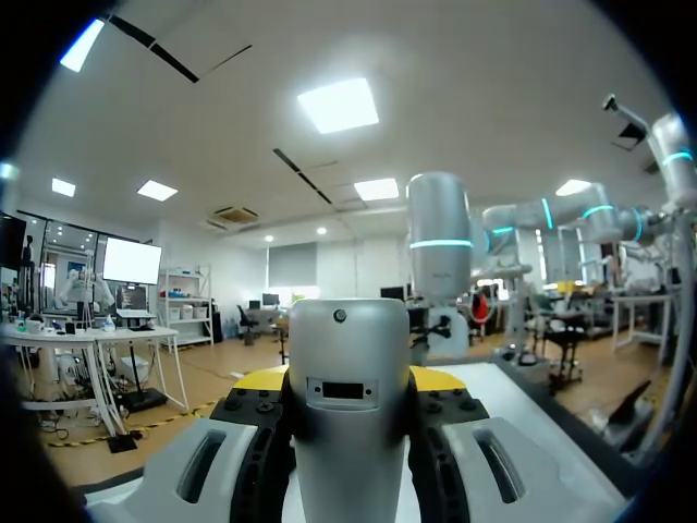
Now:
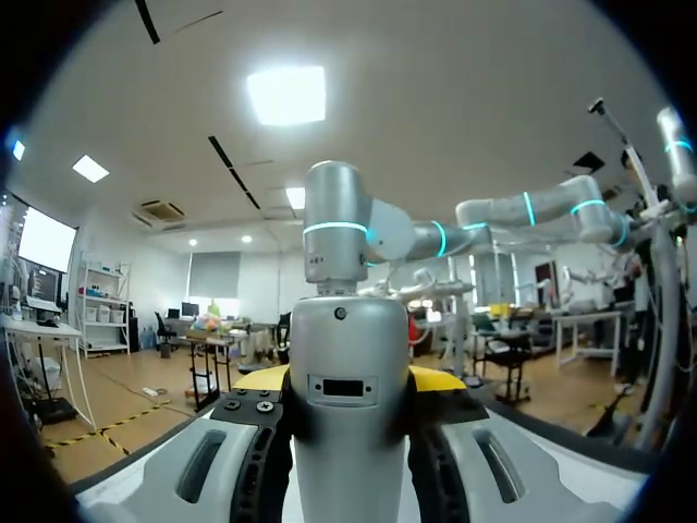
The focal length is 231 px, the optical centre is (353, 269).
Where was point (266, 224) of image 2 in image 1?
[338, 216]
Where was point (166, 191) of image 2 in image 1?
[237, 198]
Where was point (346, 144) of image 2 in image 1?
[403, 139]
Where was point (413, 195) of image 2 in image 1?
[473, 178]
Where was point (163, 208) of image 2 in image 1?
[237, 213]
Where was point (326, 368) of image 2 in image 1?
moved
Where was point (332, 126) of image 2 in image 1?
[387, 126]
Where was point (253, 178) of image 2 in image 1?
[321, 178]
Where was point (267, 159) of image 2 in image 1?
[332, 161]
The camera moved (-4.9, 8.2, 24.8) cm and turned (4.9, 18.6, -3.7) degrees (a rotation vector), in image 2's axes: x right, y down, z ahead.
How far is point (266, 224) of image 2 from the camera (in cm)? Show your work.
Same point in image 1: (338, 216)
Lens distortion: small
Without the rotation = (338, 216) rotated by (-4.9, -18.6, 3.7) degrees = (262, 230)
Parallax in y = 230 - 224 = 6 px, too small to triangulate
Estimated depth ≈ 393.7 cm
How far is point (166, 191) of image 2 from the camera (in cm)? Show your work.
Same point in image 1: (237, 198)
Lens distortion: too large to triangulate
Estimated depth ≈ 237.8 cm
